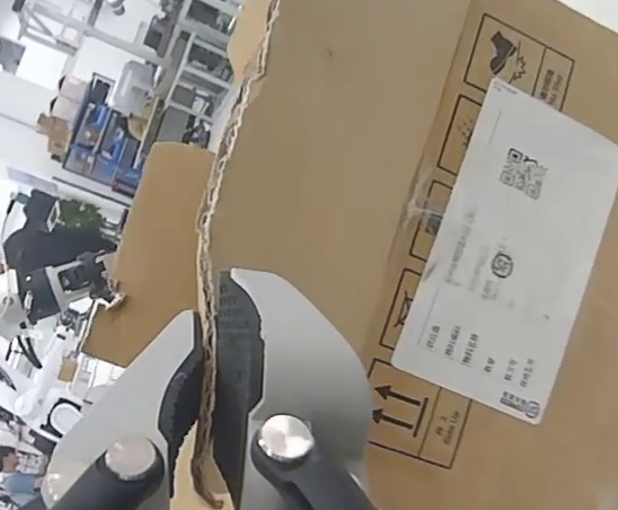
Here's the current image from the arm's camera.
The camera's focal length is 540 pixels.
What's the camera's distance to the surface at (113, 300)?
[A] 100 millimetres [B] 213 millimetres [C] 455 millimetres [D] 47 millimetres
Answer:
[C]
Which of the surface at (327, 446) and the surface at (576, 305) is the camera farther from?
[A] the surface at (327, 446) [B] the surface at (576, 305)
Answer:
[B]
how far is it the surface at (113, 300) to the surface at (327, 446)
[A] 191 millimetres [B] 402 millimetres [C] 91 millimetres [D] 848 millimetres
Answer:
[B]
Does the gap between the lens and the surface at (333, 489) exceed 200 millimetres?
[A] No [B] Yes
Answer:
[A]
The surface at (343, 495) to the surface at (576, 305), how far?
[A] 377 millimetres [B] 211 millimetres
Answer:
[B]
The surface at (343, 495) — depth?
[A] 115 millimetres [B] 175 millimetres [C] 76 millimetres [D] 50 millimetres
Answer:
[C]
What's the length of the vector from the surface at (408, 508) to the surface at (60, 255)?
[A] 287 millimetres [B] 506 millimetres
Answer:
[B]
